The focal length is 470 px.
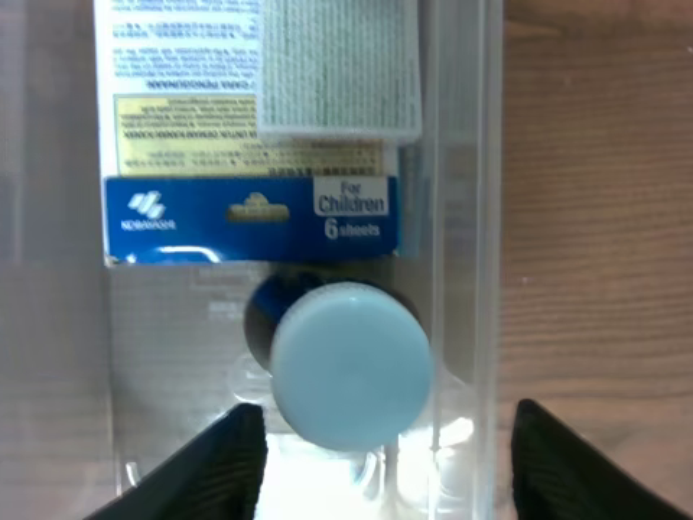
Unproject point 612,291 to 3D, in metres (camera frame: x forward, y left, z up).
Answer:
(0.203, -0.120, -0.014)

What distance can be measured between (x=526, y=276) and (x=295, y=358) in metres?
0.148

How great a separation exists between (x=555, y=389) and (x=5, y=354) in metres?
0.228

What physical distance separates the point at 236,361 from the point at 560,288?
0.469 ft

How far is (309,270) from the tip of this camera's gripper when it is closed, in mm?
81

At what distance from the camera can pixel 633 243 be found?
0.663ft

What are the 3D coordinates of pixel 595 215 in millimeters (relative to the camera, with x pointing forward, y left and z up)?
(201, -111, 20)

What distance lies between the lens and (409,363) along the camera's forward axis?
8.2 cm

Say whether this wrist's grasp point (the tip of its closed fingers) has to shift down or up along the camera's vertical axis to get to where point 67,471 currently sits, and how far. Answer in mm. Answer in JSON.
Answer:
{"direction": "down", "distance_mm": 51}

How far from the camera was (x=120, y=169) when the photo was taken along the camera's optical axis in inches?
6.19

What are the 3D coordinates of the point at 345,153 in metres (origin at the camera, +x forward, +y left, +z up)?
(0.163, 0.000, 0.037)

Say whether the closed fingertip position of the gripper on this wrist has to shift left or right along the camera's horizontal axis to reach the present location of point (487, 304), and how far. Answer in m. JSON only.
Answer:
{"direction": "right", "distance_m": 0.056}

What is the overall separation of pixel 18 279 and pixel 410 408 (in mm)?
178

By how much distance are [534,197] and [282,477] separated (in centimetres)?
16.1

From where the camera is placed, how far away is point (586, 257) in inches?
7.93

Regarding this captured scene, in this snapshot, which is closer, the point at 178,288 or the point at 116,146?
the point at 116,146

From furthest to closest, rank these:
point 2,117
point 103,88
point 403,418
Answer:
point 2,117 → point 103,88 → point 403,418

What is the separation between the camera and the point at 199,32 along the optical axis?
0.155m

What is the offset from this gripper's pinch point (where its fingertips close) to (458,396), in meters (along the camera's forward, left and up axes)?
(0.106, -0.044, -0.025)

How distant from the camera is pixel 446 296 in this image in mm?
199

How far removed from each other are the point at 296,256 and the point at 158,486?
10.3 cm

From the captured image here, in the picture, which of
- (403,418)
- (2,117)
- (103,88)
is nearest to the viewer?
(403,418)

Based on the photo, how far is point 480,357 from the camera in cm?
20.1

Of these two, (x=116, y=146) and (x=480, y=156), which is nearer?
(x=116, y=146)

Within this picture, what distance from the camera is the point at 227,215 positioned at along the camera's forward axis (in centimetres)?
16.0

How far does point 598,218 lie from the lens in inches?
7.91

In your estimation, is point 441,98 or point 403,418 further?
point 441,98
